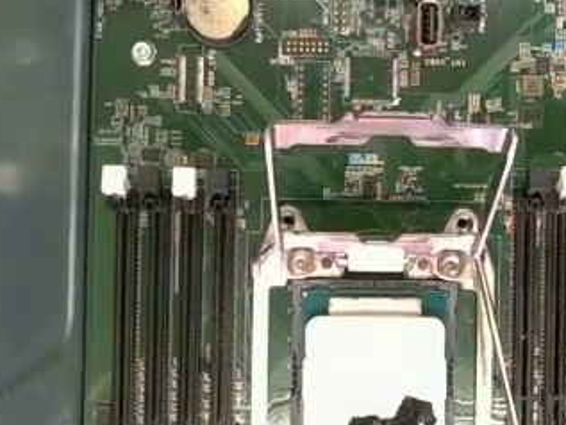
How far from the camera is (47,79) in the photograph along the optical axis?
0.650 ft

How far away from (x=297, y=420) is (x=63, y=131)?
114mm

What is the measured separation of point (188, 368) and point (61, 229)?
58 millimetres

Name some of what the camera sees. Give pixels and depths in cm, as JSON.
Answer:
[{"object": "socket", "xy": [279, 340], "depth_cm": 22.7}]

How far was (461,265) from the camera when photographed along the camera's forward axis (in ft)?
0.717

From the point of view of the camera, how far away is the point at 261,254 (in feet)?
0.735

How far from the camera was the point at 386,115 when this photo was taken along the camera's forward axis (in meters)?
0.221

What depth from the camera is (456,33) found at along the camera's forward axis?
219 millimetres

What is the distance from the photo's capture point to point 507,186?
218 mm

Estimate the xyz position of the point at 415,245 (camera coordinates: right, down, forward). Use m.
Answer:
(0.041, 0.010, 0.218)

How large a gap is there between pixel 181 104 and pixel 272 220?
0.047 metres

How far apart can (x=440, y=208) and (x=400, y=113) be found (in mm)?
32

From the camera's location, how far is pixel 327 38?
0.726 feet

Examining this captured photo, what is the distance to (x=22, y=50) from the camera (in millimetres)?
179

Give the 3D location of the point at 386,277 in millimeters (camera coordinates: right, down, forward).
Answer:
(32, 20, 221)
